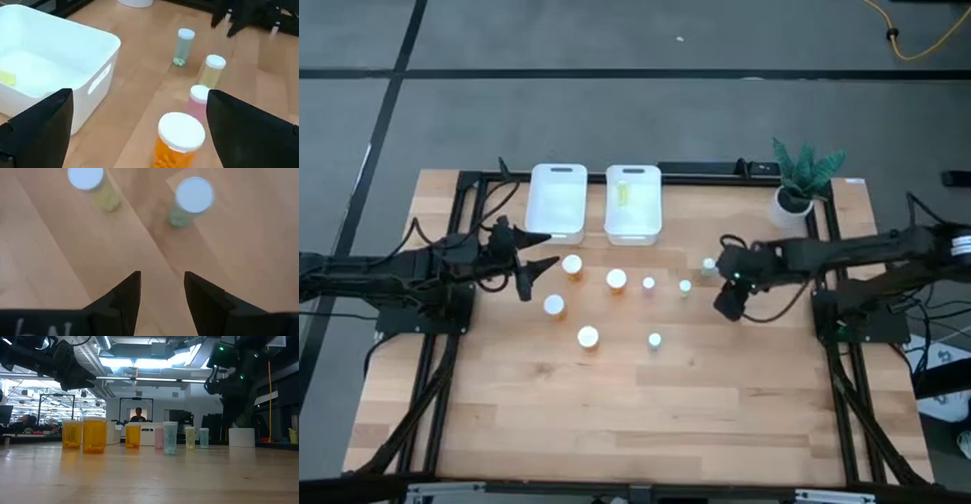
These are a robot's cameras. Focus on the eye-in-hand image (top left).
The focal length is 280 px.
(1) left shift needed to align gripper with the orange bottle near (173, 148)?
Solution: No.
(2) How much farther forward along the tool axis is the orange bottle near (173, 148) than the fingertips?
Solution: Close to 4.4 in.
